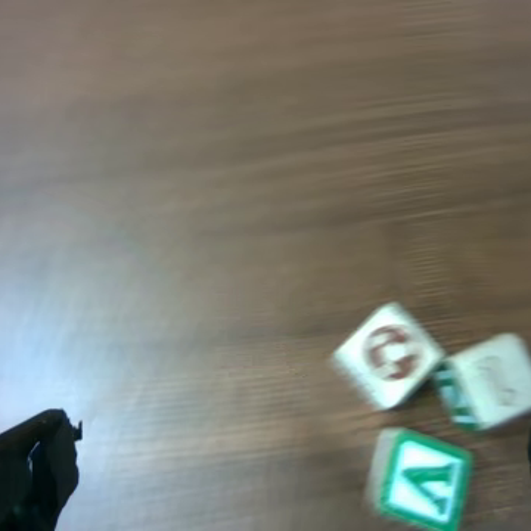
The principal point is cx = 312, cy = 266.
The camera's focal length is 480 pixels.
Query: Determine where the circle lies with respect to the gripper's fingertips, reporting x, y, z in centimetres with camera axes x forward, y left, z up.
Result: (9.6, -3.3, 0.5)
